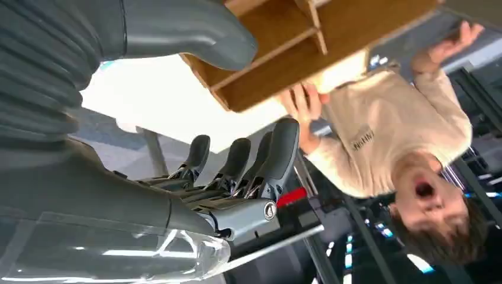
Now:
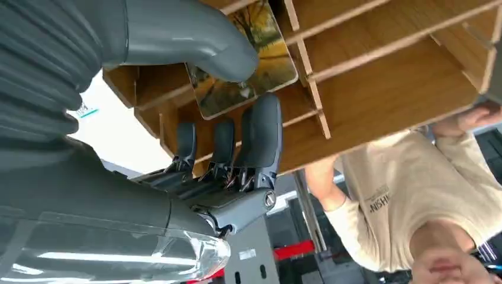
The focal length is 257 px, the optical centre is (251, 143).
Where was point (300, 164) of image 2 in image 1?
[303, 77]
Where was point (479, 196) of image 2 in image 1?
[448, 126]
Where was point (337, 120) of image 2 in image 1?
[331, 39]
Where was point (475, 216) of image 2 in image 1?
[444, 144]
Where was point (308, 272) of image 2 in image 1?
[304, 212]
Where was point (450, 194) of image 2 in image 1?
[425, 127]
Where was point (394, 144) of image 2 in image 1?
[375, 86]
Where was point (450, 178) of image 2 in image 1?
[425, 113]
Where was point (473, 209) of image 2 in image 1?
[444, 137]
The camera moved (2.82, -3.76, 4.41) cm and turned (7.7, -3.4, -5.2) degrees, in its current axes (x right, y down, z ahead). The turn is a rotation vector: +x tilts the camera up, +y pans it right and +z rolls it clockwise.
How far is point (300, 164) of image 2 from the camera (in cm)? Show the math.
In image 1: (303, 77)
Lens distortion: small
Without the rotation = (303, 77) rotated by (-7.7, 3.4, 5.2) degrees = (322, 118)
Disparity in y = 118 − 164 = -46 px
Pixels from centre = 118 − 143 = -25 px
Depth = (focal length × move down − pixels from centre × move ahead) / disparity = (257 × (-3.76) − (-25) × 4.41) / (-46) = (-966.32 − (-110.25)) / (-46) = -856.07 / (-46) = 18.6 cm
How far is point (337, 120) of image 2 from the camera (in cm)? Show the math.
In image 1: (331, 39)
Lens distortion: small
Without the rotation = (331, 39) rotated by (-7.7, 3.4, 5.2) degrees = (352, 84)
Disparity in y = 84 − 120 = -36 px
Pixels from centre = 84 − 143 = -59 px
Depth = (focal length × move down − pixels from centre × move ahead) / disparity = (257 × (-3.76) − (-59) × 4.41) / (-36) = (-966.32 − (-260.19)) / (-36) = -706.13 / (-36) = 19.6 cm
